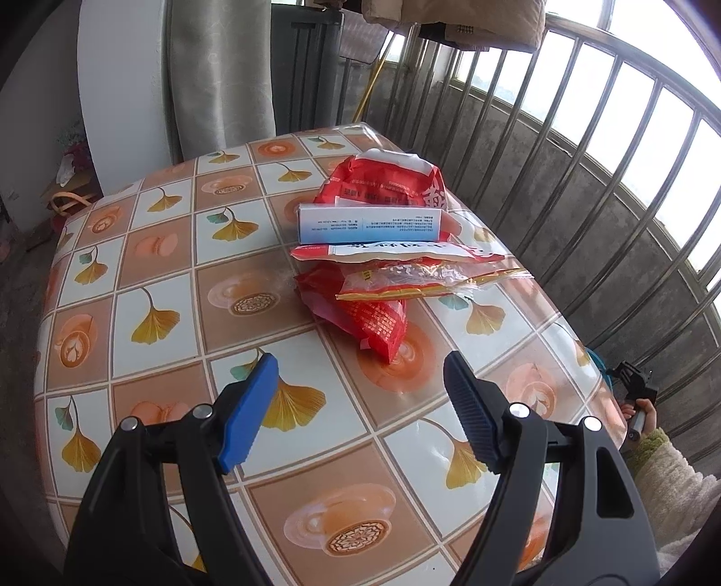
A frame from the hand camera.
How far does the camera sit from the desk at pixel (x=158, y=252)? 237 mm
Would you say the white carton at pixel (x=370, y=224) or the surface at (x=261, y=119) is farther from the camera? The surface at (x=261, y=119)
Depth estimate for the surface at (x=277, y=397), please. 176 mm
